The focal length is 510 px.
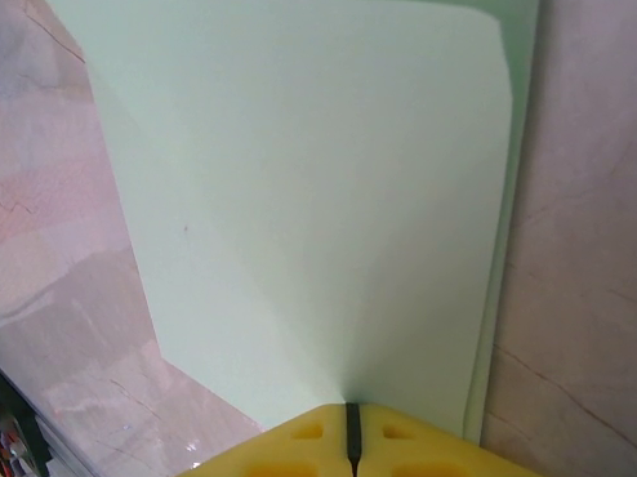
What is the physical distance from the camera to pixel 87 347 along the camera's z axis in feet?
0.635

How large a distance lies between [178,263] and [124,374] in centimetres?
8.0

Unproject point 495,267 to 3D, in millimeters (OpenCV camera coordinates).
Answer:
(22, 4, 61)

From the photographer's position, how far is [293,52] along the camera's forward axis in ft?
0.230

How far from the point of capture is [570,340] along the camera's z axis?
2.30 inches

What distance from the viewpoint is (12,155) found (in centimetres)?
16.6

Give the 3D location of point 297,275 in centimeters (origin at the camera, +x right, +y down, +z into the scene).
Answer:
(-0.4, 0.6, 8.9)

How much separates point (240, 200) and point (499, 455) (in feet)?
0.195

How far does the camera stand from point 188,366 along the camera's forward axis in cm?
13.7

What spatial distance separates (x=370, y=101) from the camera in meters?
0.064

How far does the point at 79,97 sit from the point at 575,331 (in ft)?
0.371

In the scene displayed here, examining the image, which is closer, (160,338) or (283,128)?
(283,128)

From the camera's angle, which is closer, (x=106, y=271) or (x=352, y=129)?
(x=352, y=129)

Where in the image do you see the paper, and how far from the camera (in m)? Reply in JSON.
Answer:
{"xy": [317, 190], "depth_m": 0.077}

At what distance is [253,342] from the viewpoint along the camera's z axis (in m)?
0.109

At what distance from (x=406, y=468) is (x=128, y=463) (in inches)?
7.59

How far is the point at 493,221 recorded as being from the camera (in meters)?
0.059

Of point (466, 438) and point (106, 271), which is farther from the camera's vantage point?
point (106, 271)
